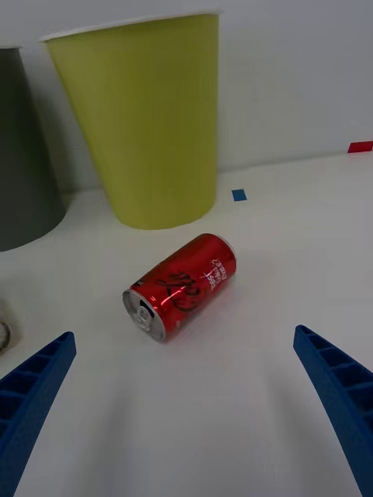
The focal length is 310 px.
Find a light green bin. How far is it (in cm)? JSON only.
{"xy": [148, 116], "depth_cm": 32.7}
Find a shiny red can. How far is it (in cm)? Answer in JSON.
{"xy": [182, 285], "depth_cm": 25.3}
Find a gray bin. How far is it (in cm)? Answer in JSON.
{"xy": [23, 155], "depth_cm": 39.0}
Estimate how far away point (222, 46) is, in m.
0.434
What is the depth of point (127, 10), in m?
0.401
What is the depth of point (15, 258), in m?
0.407
